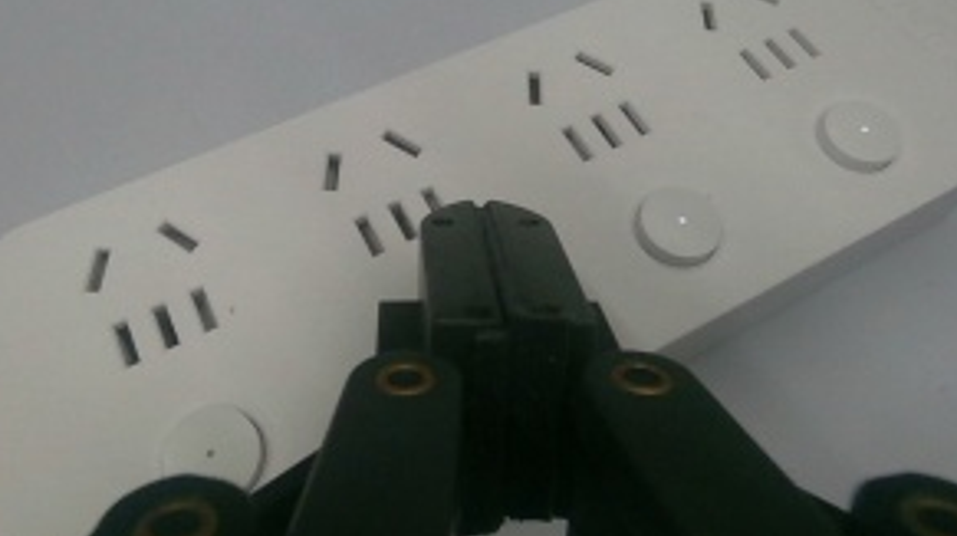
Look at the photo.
- Say how far the round button seen at [679, 215] is from the power strip seen at [735, 120].
- Approx. 2.6 cm.
- will need to grip the round button seen at [679, 215], how wide is it
- Approx. 1.5 cm.
